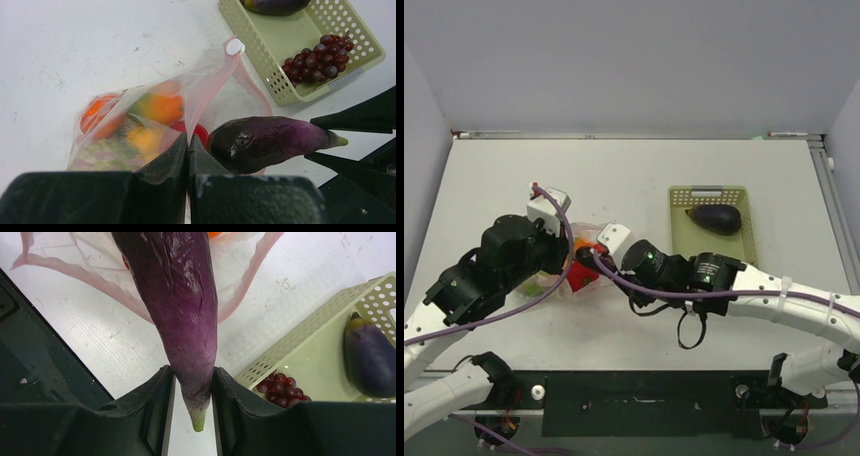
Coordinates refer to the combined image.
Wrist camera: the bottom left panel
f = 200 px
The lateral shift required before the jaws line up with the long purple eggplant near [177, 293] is 0.6 centimeters to the left.
